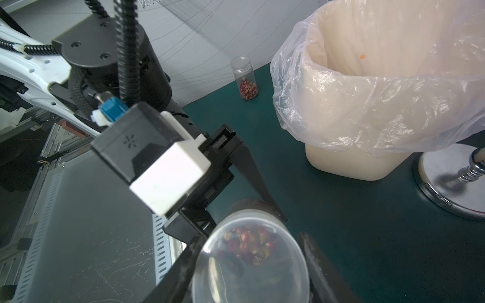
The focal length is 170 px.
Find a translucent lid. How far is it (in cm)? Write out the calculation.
Location: (248, 280)
Endpoints: (198, 256), (303, 256)
Apparent size = 303 - 198 = 105 px
True size: about 4.8 cm
Depth = focal length * true size / apparent size = 170 * 4.8 / 105 = 7.8 cm
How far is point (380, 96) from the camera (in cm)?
18.8
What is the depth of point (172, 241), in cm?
40.8
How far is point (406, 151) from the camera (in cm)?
20.6
